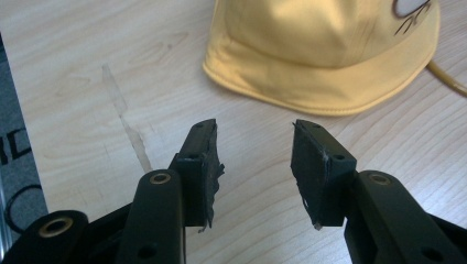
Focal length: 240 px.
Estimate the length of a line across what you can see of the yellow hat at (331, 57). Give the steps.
Real size ≈ 18.4 cm
Edge pixels: (206, 57), (431, 57)
Apparent size = 431 - 206 = 225 px
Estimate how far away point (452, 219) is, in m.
0.16
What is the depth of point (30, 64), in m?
0.23
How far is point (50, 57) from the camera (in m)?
0.23
